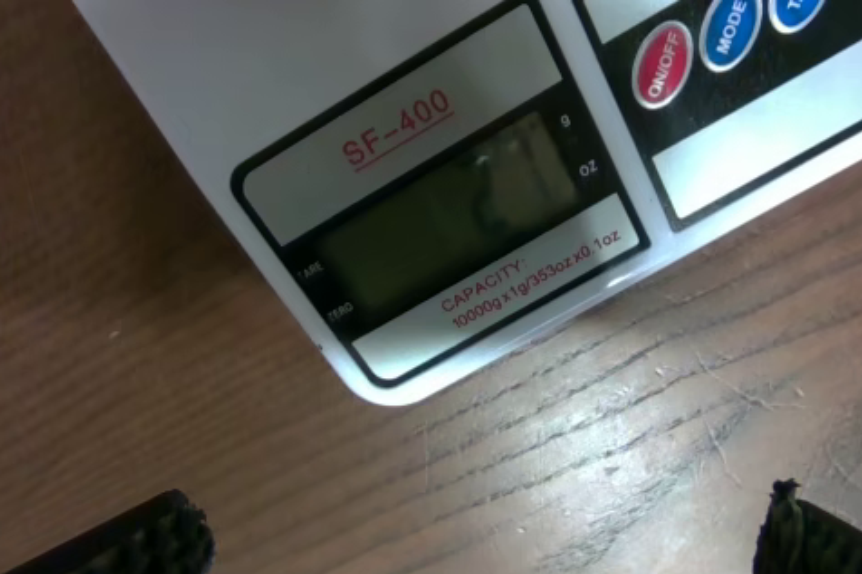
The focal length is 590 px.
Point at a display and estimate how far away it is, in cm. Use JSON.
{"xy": [446, 216], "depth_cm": 11.9}
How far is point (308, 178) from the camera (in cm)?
11.4
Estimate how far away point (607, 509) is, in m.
0.16
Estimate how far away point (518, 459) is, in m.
0.15
